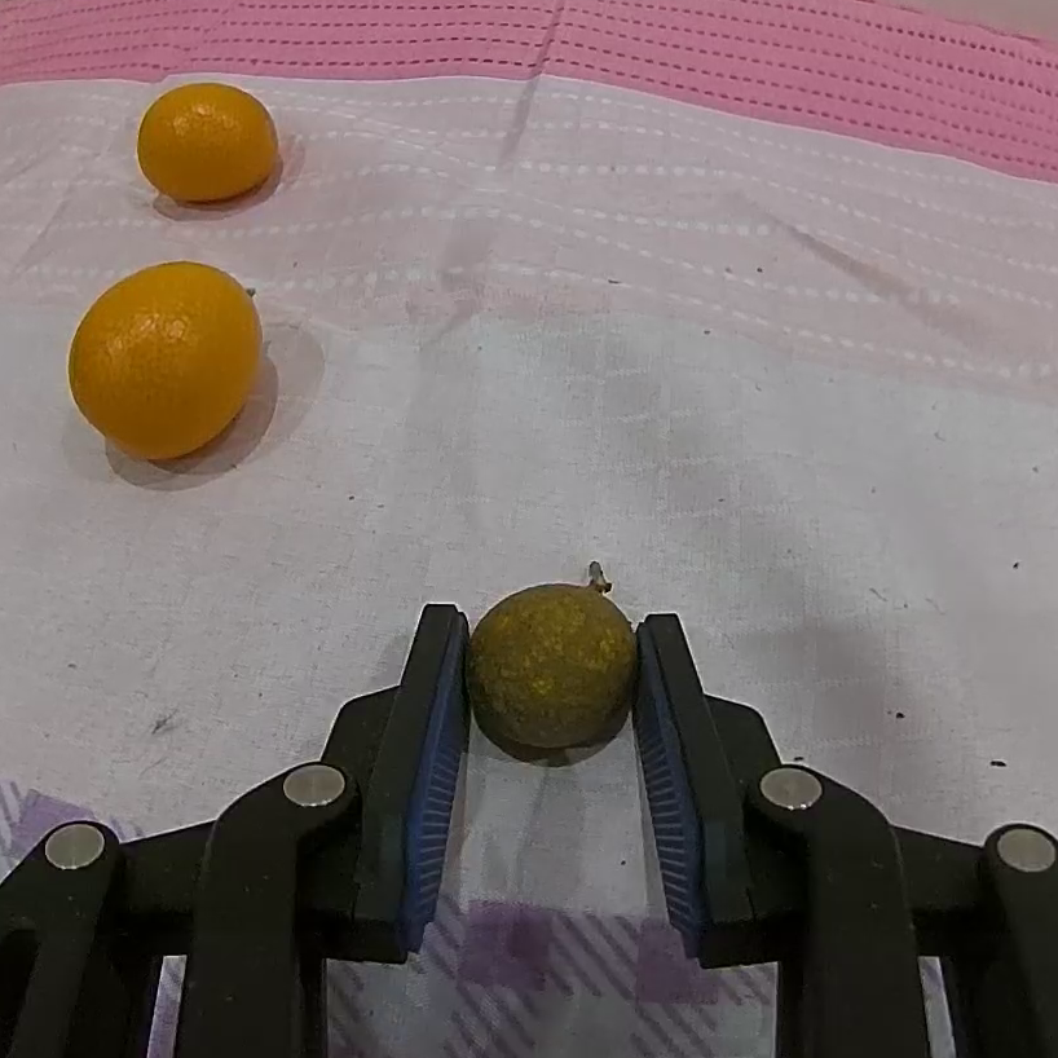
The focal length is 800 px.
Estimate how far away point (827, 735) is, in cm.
12.0
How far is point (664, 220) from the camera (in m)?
0.205
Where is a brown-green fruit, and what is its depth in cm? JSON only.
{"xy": [549, 656], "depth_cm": 10.7}
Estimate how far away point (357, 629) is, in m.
0.129
